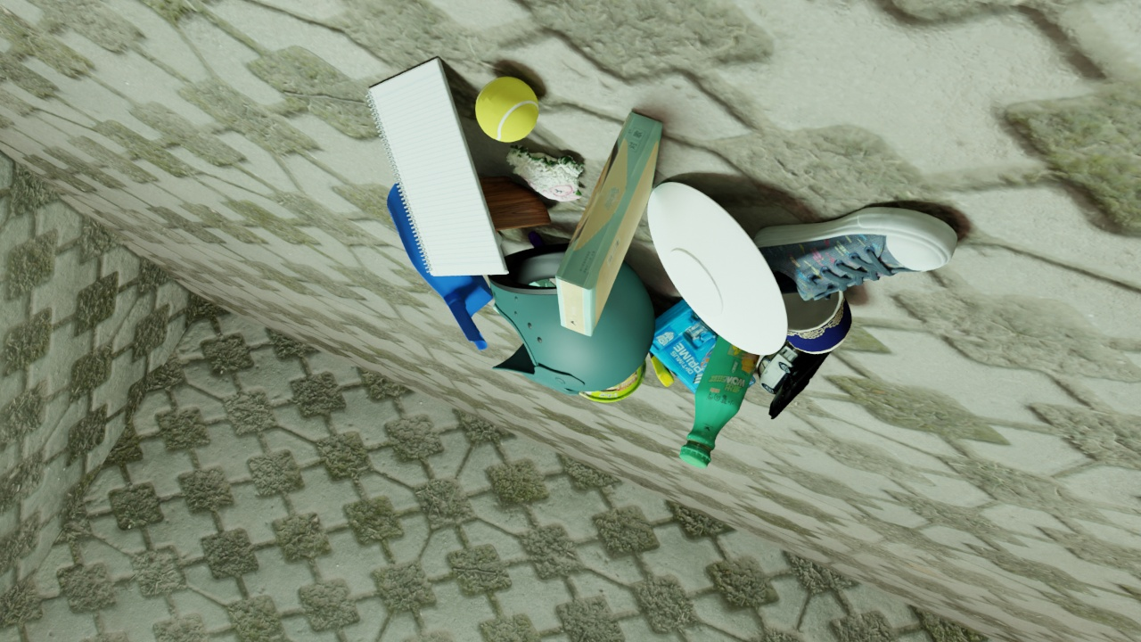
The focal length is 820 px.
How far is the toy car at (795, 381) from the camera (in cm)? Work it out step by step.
Edge pixels: (831, 351), (769, 415)
Physical size ~ 12.8 cm
Apparent size = sqrt((831 - 769)**2 + (415 - 351)**2) = 89 px
Distance from the camera = focal length * physical size / apparent size = 820 * 12.8 / 89 = 117.9 cm
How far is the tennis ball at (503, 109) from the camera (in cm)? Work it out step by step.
Edge pixels: (507, 76), (507, 142)
Physical size ~ 6.9 cm
Apparent size = 142 - 76 = 66 px
Distance from the camera = focal length * physical size / apparent size = 820 * 6.9 / 66 = 85.7 cm
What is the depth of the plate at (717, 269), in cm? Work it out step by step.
Edge pixels: (656, 186), (778, 350)
Physical size ~ 23.2 cm
Apparent size = sqrt((778 - 656)**2 + (350 - 186)**2) = 204 px
Distance from the camera = focal length * physical size / apparent size = 820 * 23.2 / 204 = 93.3 cm
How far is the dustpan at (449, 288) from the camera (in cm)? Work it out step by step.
Edge pixels: (389, 210), (485, 341)
Physical size ~ 25.1 cm
Apparent size = sqrt((485 - 389)**2 + (341 - 210)**2) = 162 px
Distance from the camera = focal length * physical size / apparent size = 820 * 25.1 / 162 = 127.0 cm
